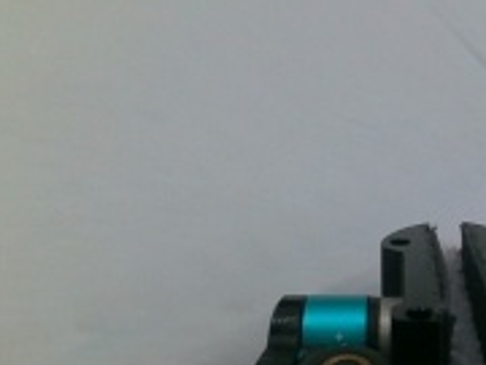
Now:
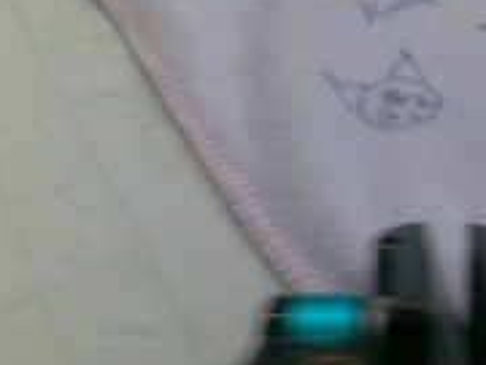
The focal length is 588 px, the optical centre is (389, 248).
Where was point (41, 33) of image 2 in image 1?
out of view
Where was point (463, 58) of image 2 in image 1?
out of view
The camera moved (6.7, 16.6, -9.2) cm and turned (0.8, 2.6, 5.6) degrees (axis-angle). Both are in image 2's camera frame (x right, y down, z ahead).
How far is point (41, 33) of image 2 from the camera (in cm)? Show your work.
In image 1: out of view, so can't triangulate
Depth by eye ≈ 15.4 cm
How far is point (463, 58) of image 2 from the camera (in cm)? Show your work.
In image 1: out of view, so can't triangulate
Depth by eye ≈ 17.3 cm
